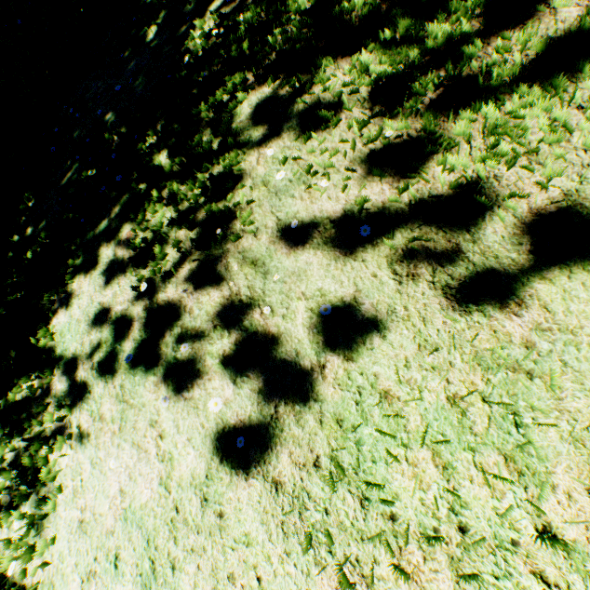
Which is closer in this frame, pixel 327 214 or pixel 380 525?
pixel 380 525

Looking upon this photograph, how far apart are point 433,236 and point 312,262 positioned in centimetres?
81

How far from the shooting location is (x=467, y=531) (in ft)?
4.57

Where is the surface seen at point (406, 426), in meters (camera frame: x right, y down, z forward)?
(0.61, 0.72, 1.63)

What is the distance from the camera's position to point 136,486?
2.24m

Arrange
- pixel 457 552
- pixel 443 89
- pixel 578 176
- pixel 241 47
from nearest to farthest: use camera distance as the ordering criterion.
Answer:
pixel 457 552 < pixel 578 176 < pixel 443 89 < pixel 241 47

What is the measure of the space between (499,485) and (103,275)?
381cm

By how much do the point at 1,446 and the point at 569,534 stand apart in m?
4.74

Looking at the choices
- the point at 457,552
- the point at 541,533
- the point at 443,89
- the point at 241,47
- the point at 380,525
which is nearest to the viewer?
the point at 541,533

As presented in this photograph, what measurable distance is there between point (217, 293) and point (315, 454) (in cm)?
141

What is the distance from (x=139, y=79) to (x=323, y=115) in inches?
148

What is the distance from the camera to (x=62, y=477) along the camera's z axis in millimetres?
2654

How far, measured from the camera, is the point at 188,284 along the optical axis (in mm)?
2637

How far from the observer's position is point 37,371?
3382 millimetres

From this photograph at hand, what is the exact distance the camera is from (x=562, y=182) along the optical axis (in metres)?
1.67

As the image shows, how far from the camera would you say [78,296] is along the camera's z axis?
3.45 meters

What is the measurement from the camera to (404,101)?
2.21 meters

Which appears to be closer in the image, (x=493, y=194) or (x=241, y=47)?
(x=493, y=194)

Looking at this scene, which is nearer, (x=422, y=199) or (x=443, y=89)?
(x=422, y=199)

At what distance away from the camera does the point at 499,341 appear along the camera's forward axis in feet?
5.20

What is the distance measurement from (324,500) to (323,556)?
0.26 m

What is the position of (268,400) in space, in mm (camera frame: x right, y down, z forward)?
(-179, 713, 2005)

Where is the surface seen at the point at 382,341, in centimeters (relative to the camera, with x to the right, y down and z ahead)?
(53, 28, 181)
